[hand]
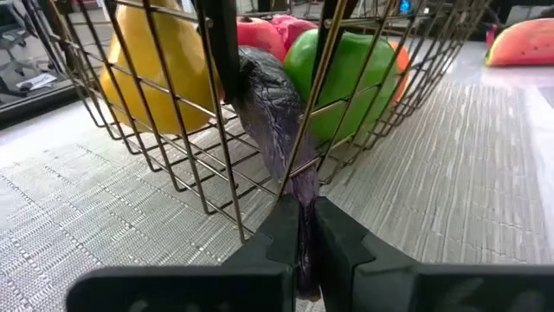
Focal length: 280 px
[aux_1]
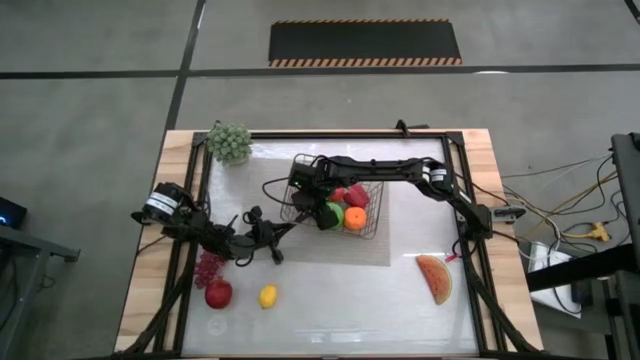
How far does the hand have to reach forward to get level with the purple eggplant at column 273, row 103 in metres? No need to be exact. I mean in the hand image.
0.03 m.
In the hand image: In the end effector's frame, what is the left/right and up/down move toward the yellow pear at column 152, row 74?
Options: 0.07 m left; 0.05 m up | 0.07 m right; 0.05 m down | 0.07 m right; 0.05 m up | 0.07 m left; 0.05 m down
0.07 m left; 0.05 m up
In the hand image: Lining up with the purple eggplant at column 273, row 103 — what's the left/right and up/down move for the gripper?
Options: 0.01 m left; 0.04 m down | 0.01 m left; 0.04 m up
0.01 m left; 0.04 m up
